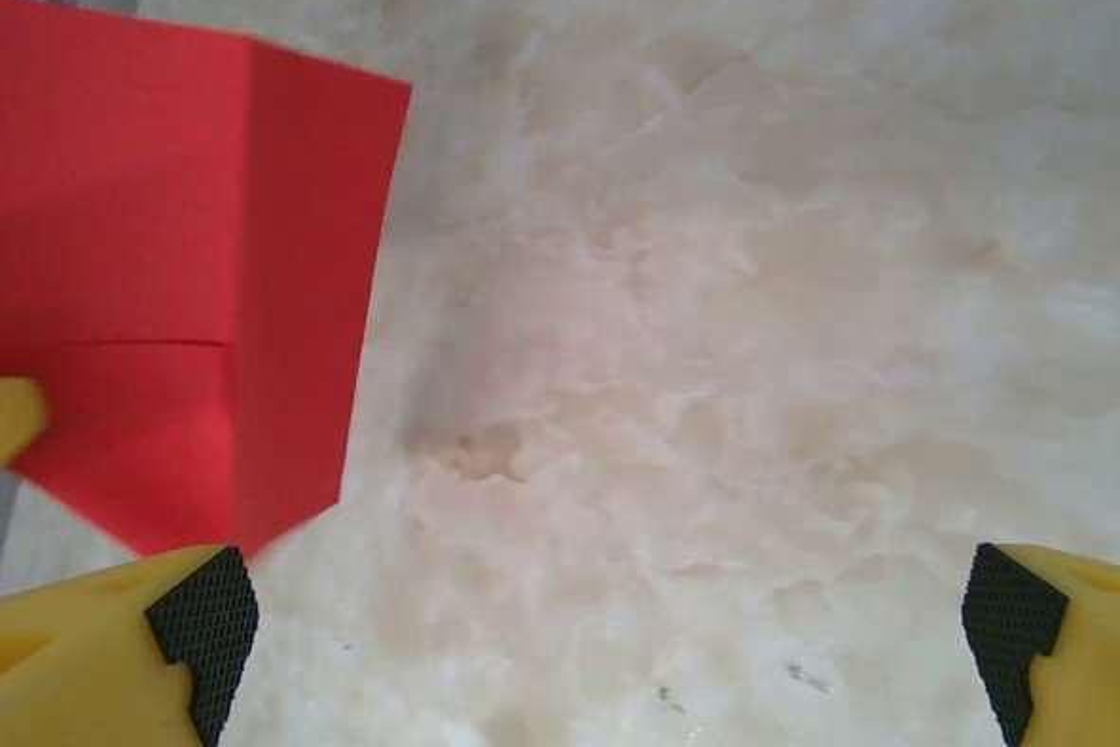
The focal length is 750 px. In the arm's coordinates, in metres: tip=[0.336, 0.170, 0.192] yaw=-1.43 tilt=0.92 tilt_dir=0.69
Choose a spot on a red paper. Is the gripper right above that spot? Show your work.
Red paper: pixel (196, 177)
Where the gripper would land: (927, 549)
Gap right in the picture ~ -0.163 m
Gap up in the picture ~ 0.109 m
Picture right, in the arm's axes = (cos(yaw), sin(yaw)) = (cos(-1.43), sin(-1.43)) = (0.140, -0.990)
Picture up, in the arm's axes = (-sin(yaw), cos(yaw)) = (0.990, 0.140)
Move = gap right * picture right + gap up * picture up = -0.163 * (0.140, -0.990) + 0.109 * (0.990, 0.140) = (0.085, 0.177) m
New position = tip + move = (0.336, 0.170) + (0.085, 0.177) = (0.421, 0.347) m
Distance to move = sqrt(0.085**2 + 0.177**2) = 0.196 m
Lined up (within 0.02 m)? 0.196 >= 0.02, so no
